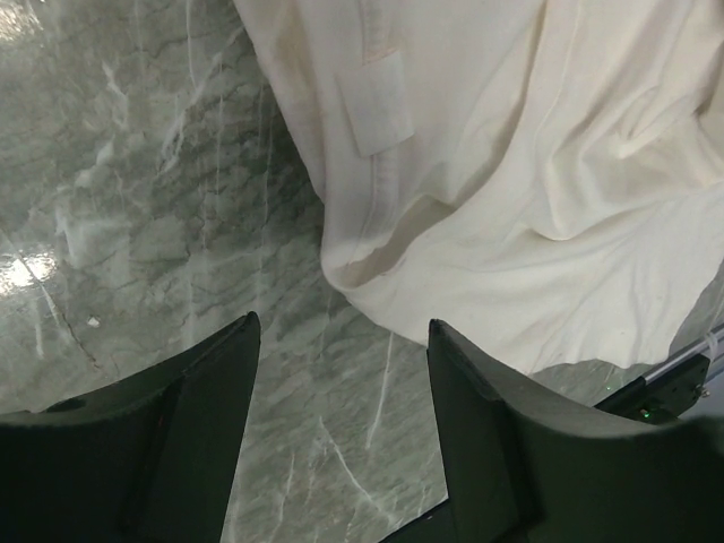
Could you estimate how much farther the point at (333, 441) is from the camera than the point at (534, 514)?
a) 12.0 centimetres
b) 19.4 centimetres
b
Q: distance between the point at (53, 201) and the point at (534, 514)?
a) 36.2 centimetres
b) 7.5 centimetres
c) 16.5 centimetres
c
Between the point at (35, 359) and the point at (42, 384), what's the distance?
1.2 centimetres
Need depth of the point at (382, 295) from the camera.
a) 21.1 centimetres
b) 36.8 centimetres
a
